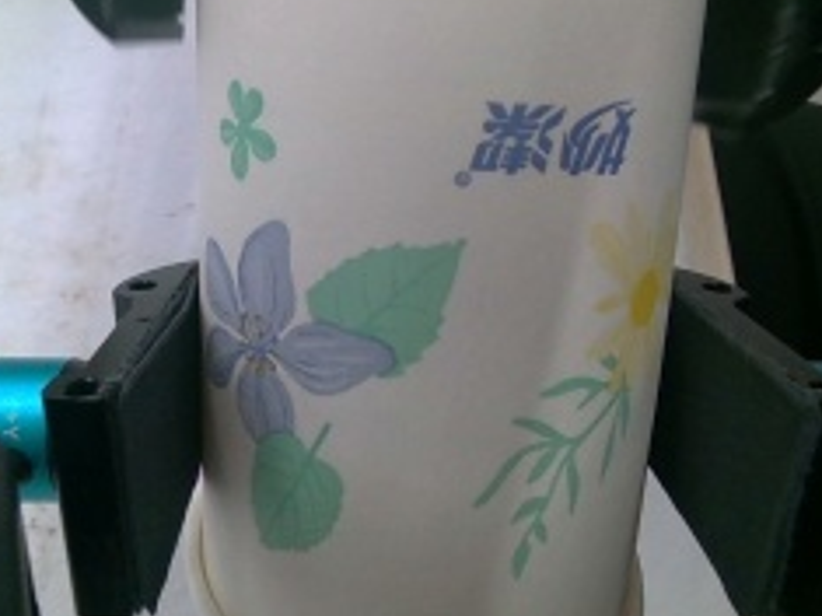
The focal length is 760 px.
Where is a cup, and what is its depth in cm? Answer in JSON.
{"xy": [435, 239], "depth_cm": 6.3}
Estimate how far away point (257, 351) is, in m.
0.07
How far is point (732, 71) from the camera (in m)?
0.08
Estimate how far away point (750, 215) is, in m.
0.29
